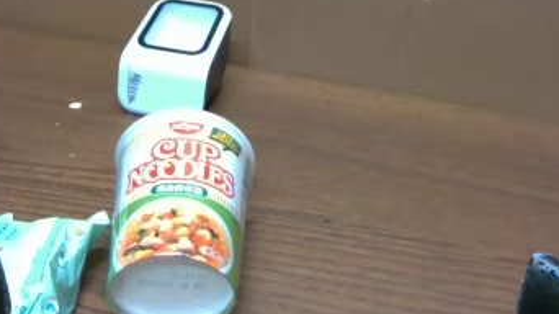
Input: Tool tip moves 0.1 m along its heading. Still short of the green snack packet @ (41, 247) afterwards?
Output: yes
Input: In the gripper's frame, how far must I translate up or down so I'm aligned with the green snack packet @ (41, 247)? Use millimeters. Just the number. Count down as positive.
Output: 138
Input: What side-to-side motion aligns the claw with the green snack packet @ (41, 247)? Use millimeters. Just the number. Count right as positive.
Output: -126
